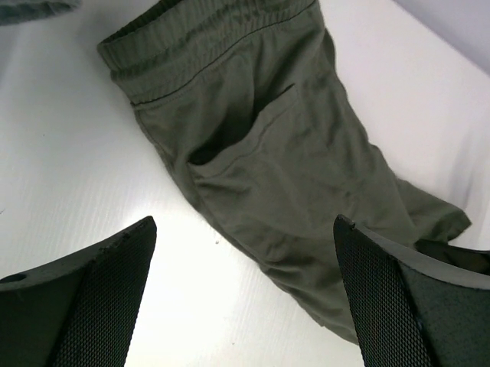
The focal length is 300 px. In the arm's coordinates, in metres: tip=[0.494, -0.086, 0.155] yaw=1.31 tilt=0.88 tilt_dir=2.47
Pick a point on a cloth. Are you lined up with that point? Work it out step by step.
Cloth: pixel (233, 88)
Going straight down, the gripper lands at: (182, 193)
Error right in the picture ≈ 0.040 m
Error up in the picture ≈ 0.089 m
Picture right, in the arm's axes = (cos(yaw), sin(yaw)) = (cos(1.31), sin(1.31)) = (0.258, 0.966)
Picture up, in the arm's axes = (-sin(yaw), cos(yaw)) = (-0.966, 0.258)
Move = error right × picture right + error up × picture up = 0.040 × (0.258, 0.966) + 0.089 × (-0.966, 0.258) = (-0.076, 0.062) m
Goal = tip + move = (0.494, -0.086) + (-0.076, 0.062) = (0.418, -0.024) m
Length of the move = √((-0.076)² + 0.062²) = 0.098 m
Lined up (within 0.02 m)? 0.098 ≥ 0.02, so no
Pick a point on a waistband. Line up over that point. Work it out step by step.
Waistband: pixel (157, 53)
Going straight down, the gripper lands at: (182, 193)
Error right in the picture ≈ -0.026 m
Error up in the picture ≈ 0.104 m
Picture right, in the arm's axes = (cos(yaw), sin(yaw)) = (cos(1.31), sin(1.31)) = (0.258, 0.966)
Picture up, in the arm's axes = (-sin(yaw), cos(yaw)) = (-0.966, 0.258)
Move = error right × picture right + error up × picture up = -0.026 × (0.258, 0.966) + 0.104 × (-0.966, 0.258) = (-0.107, 0.002) m
Goal = tip + move = (0.494, -0.086) + (-0.107, 0.002) = (0.387, -0.084) m
Length of the move = √((-0.107)² + 0.002²) = 0.107 m
Already lined up (within 0.02 m)? 0.107 ≥ 0.02, so no
